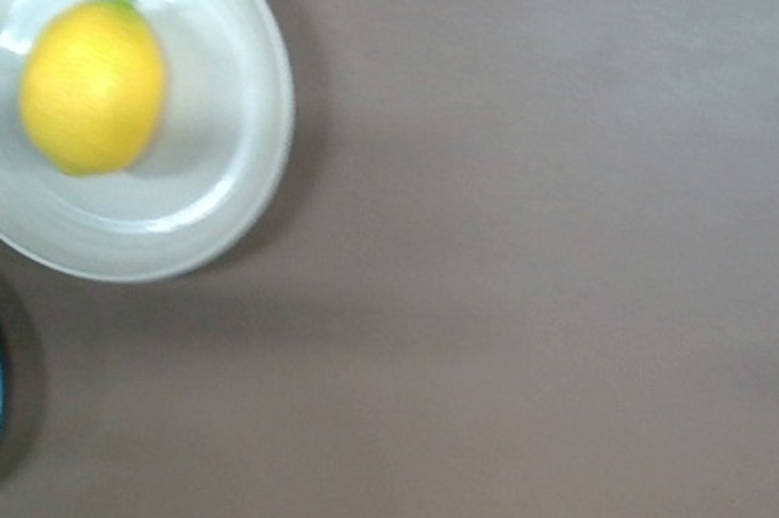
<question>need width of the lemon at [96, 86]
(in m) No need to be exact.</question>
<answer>Roughly 0.06 m.</answer>
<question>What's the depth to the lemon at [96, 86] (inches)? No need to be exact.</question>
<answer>The lemon at [96, 86] sits about 13 in away.</answer>
